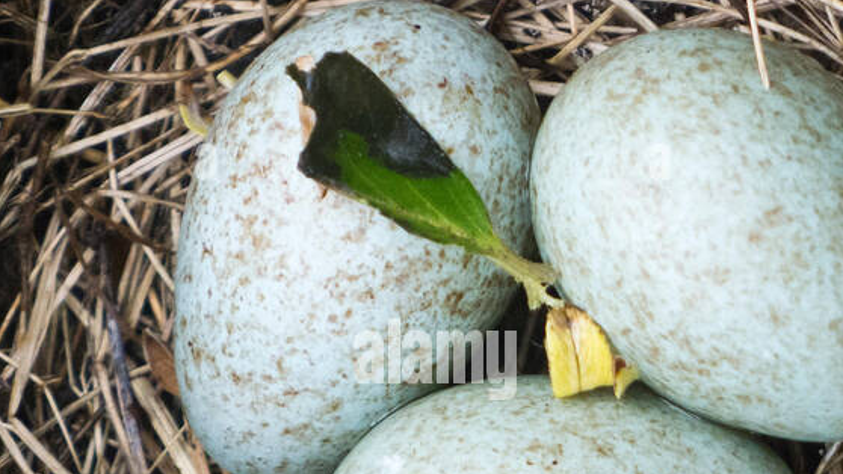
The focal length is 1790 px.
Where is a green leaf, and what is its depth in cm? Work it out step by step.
Position in the image: (396, 165)
Opposite edges: (290, 67), (546, 301)
Apparent size = sqrt((546 - 290)^2 + (301 - 67)^2) = 347 px
True size: about 2.0 cm
Distance = focal length * true size / apparent size = 1790 * 2.0 / 347 = 10.3 cm
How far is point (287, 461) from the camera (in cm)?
11.2
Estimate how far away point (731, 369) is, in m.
0.099
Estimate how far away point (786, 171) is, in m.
0.097
